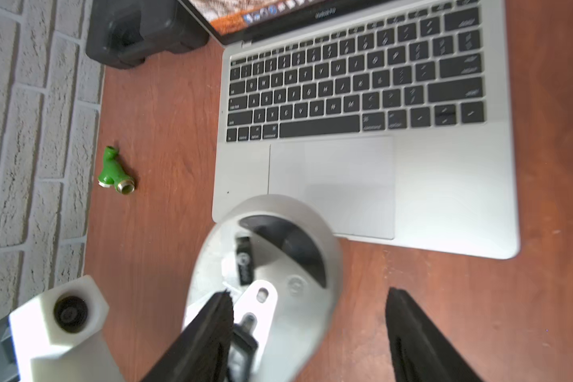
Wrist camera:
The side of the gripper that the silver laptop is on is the right.
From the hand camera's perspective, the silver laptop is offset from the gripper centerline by 0.086 m up.
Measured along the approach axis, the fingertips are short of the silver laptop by 0.245 m.
